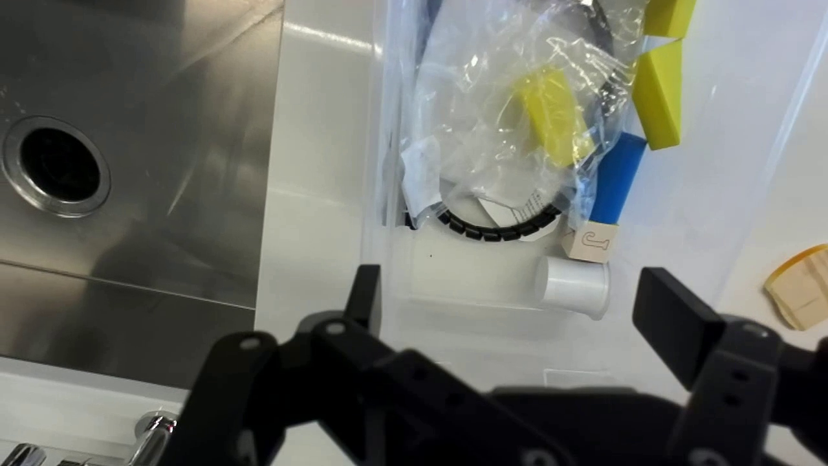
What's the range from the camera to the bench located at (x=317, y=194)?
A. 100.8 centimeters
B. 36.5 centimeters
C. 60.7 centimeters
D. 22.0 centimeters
B
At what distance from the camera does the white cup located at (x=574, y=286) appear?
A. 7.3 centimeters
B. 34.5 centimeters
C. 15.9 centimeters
B
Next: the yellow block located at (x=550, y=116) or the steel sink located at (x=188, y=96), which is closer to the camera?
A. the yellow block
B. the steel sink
A
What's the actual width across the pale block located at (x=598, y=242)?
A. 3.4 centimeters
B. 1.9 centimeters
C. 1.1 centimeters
A
